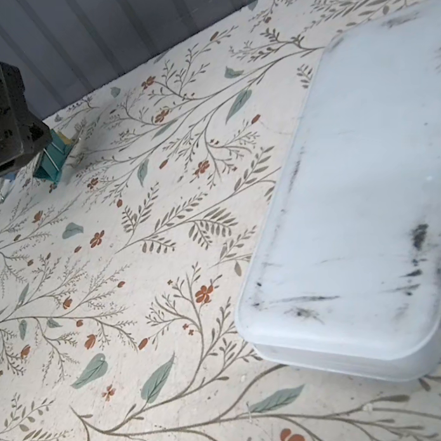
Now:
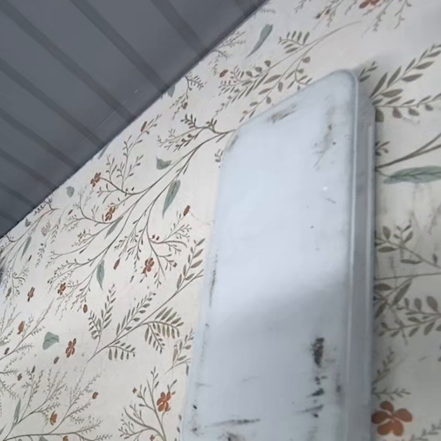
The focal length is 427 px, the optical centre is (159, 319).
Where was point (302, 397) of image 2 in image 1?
[394, 277]
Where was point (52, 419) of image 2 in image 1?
[66, 303]
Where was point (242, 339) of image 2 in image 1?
[326, 223]
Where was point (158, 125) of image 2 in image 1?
[233, 36]
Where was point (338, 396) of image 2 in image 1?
[437, 278]
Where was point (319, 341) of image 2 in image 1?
[422, 227]
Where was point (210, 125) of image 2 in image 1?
[296, 41]
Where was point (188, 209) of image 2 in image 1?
[257, 118]
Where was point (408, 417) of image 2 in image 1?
out of view
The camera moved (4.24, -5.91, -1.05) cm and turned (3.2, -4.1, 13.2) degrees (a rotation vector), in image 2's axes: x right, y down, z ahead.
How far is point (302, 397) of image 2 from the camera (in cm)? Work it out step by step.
Same point in image 1: (394, 277)
Lens distortion: small, but non-square pixels can throw off triangulation
Depth by eye ≈ 17.7 cm
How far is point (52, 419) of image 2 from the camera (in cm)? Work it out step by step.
Same point in image 1: (66, 303)
Lens distortion: small, but non-square pixels can throw off triangulation
Depth by eye ≈ 37.5 cm
